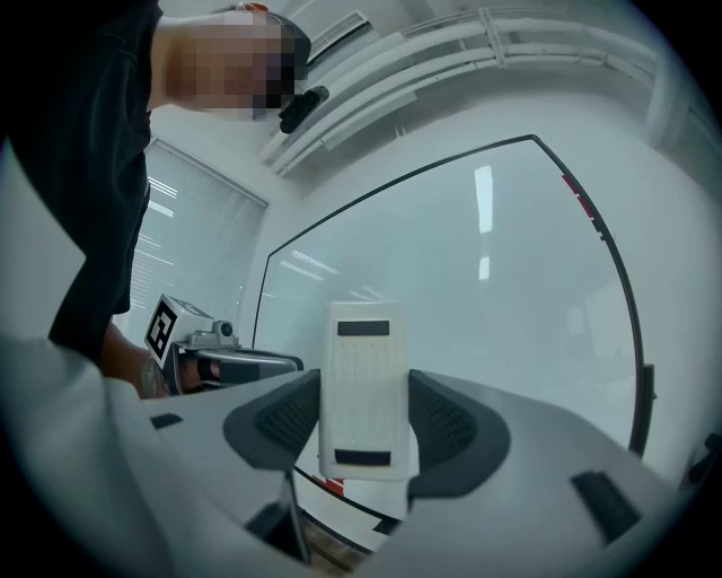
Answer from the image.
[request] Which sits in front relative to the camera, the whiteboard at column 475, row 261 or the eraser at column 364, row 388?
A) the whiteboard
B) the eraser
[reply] B) the eraser
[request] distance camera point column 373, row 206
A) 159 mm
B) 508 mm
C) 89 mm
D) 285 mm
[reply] B) 508 mm
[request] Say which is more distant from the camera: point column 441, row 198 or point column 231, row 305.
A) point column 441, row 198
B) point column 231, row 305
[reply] B) point column 231, row 305
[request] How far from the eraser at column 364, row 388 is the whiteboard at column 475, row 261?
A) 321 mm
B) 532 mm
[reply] A) 321 mm
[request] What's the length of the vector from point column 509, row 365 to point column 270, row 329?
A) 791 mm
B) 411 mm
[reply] A) 791 mm
